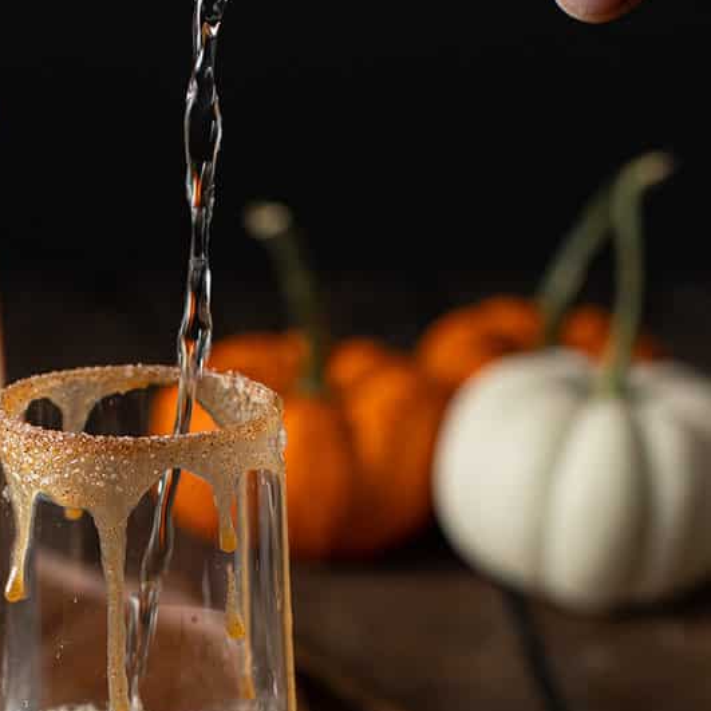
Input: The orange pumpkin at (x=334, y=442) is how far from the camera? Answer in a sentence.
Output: The orange pumpkin at (x=334, y=442) has a depth from the camera of 32.8 in.
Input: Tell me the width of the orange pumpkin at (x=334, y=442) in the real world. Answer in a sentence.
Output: From the image, the width of the orange pumpkin at (x=334, y=442) is estimated at 2.9 in.
